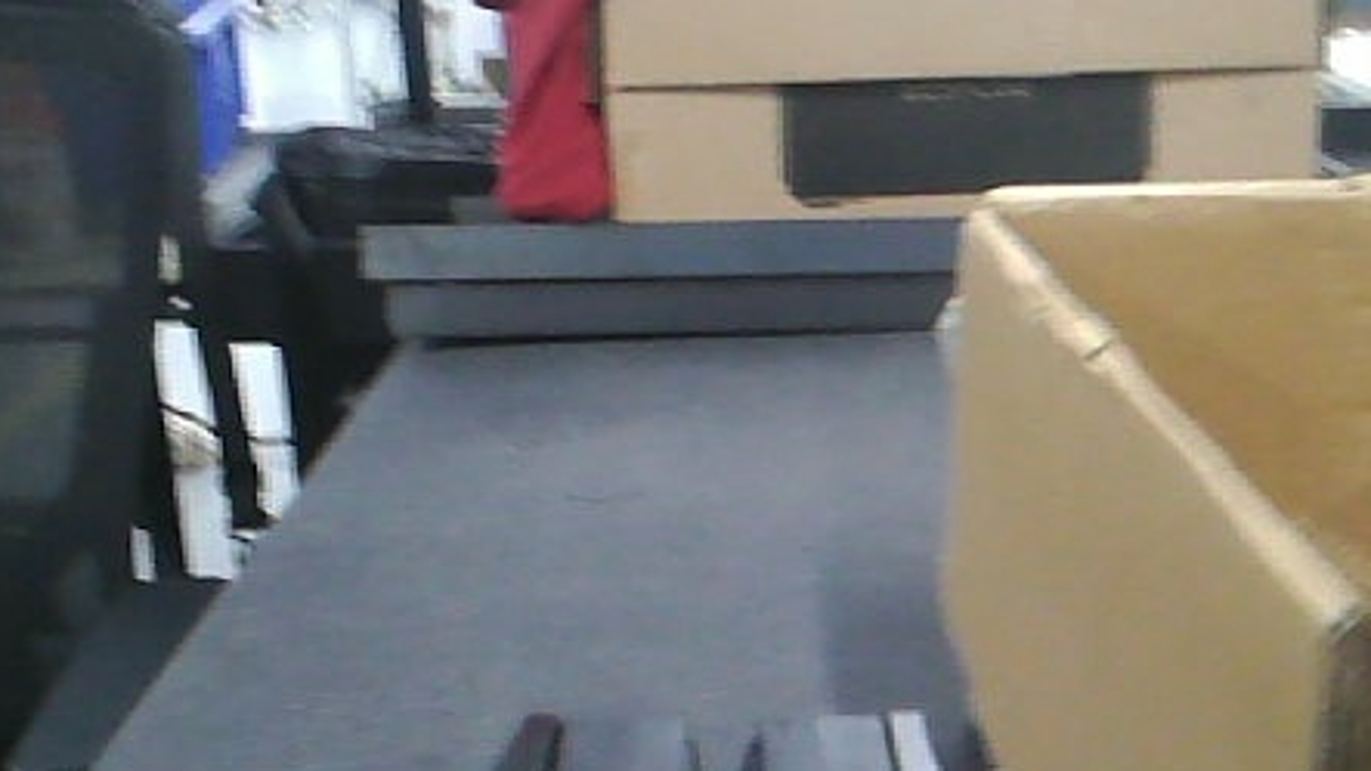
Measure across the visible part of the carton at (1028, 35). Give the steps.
Actual size ≈ 44.6 cm
Endpoints: (601, 53), (1318, 24)
Size in pixels = √((1318 − 601)² + (53 − 24)²) = 718 px
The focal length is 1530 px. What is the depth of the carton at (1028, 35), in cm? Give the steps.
Depth = focal length × actual size / size in pixels = 1530 × 44.6 / 718 = 95.0 cm
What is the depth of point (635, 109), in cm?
96.3
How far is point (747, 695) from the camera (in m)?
0.58
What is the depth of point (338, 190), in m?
1.29
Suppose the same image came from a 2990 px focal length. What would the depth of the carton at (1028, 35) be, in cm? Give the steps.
Depth = focal length × actual size / size in pixels = 2990 × 44.6 / 718 = 185.7 cm
